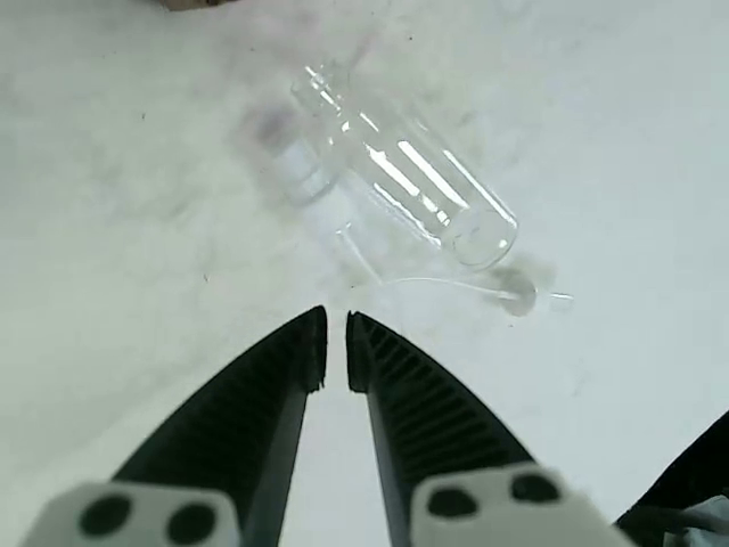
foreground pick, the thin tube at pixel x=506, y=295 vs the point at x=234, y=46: The point at x=234, y=46.
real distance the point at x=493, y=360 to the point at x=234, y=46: 8 inches.
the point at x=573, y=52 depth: 10 inches.
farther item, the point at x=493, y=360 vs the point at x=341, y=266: The point at x=493, y=360.
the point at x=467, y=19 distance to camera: 9 inches.
